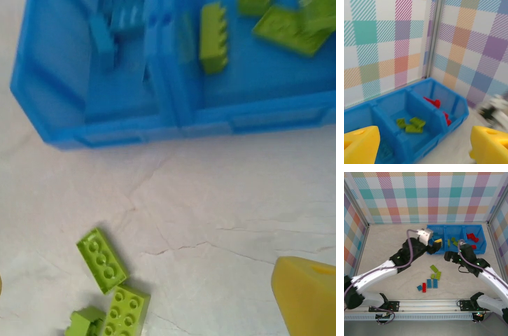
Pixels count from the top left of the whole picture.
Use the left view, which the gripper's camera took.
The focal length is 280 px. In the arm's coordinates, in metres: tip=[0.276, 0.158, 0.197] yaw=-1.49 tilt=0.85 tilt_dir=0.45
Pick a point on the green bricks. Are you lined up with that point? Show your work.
Green bricks: pixel (101, 259)
Going straight down, the gripper lands at: (211, 263)
Error right in the picture ≈ -0.113 m
Error up in the picture ≈ 0.004 m
Picture right, in the arm's axes = (cos(yaw), sin(yaw)) = (cos(-1.49), sin(-1.49)) = (0.081, -0.997)
Picture up, in the arm's axes = (-sin(yaw), cos(yaw)) = (0.997, 0.081)
Move = error right · picture right + error up · picture up = -0.113 · (0.081, -0.997) + 0.004 · (0.997, 0.081) = (-0.005, 0.113) m
New position = tip + move = (0.276, 0.158) + (-0.005, 0.113) = (0.271, 0.271) m
Length of the move = √((-0.005)² + 0.113²) = 0.113 m
Lined up (within 0.02 m)? 0.113 ≥ 0.02, so no
